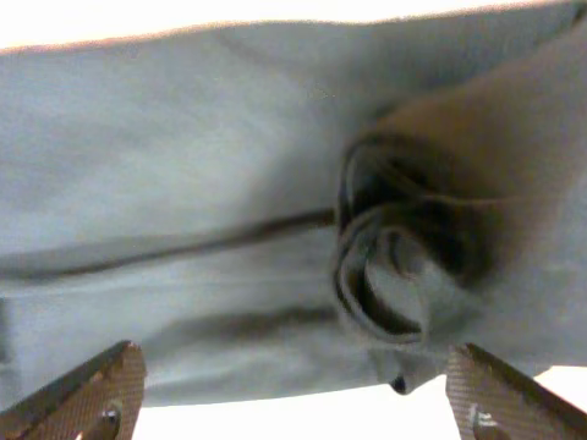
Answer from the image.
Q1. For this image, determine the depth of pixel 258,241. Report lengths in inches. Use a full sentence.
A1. Looking through the camera, pixel 258,241 is about 7.1 inches away.

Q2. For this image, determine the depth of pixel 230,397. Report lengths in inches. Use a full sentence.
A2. Looking through the camera, pixel 230,397 is about 8.3 inches away.

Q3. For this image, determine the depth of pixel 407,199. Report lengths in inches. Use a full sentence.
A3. Looking through the camera, pixel 407,199 is about 6.3 inches away.

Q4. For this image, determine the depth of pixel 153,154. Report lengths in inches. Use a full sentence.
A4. Looking through the camera, pixel 153,154 is about 6.9 inches away.

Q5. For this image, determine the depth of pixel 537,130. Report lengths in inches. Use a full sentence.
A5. Looking through the camera, pixel 537,130 is about 5.7 inches away.

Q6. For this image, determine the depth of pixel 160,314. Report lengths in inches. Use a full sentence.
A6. Looking through the camera, pixel 160,314 is about 7.9 inches away.

